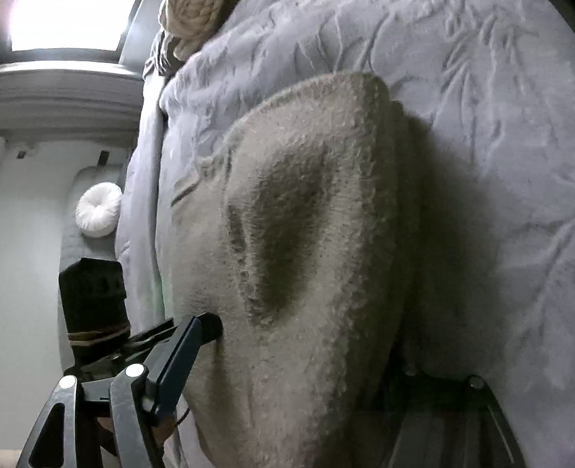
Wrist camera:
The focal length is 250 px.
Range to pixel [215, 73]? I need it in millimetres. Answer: It's 235 millimetres away.
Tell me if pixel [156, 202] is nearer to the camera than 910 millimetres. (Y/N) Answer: Y
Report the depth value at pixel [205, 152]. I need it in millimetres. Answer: The camera is 252 millimetres from pixel [205, 152].
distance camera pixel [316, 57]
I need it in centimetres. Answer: About 11.8 centimetres from the camera.
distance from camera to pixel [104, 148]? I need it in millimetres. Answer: It's 1730 millimetres away.
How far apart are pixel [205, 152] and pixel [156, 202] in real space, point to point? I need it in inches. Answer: I get 13.9 inches.
